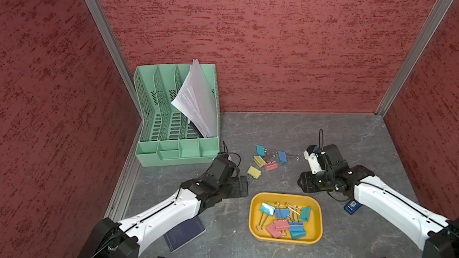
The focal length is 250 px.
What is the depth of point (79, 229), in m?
0.81
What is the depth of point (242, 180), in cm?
79.5
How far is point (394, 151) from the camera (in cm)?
110.2
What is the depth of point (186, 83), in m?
0.93
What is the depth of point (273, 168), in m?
1.03
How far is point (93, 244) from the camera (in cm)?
43.6
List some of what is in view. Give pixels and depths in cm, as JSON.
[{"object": "yellow binder clip in pile", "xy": [258, 160], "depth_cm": 104.0}, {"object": "white paper stack", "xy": [197, 99], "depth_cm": 96.1}, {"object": "green plastic file organizer", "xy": [178, 103], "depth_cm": 89.8}]
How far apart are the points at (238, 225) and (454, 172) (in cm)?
74.7
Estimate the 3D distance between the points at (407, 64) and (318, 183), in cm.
68.7
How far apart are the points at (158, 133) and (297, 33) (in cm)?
68.9
